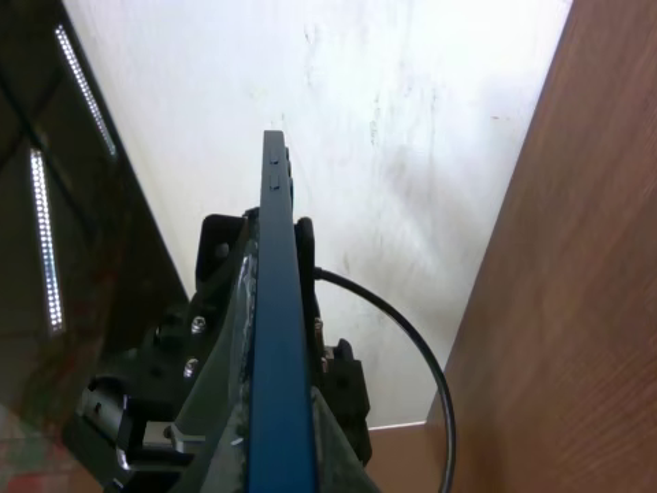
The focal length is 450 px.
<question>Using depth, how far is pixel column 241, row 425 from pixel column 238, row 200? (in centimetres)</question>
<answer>~40.3 cm</answer>
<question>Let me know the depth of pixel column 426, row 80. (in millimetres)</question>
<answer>~387 mm</answer>
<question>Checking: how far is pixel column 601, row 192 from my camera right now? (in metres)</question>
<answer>~0.349 m</answer>
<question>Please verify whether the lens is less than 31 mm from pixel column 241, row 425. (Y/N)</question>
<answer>N</answer>
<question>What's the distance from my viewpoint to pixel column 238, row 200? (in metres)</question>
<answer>~0.460 m</answer>
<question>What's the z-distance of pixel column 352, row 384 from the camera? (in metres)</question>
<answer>~0.199 m</answer>
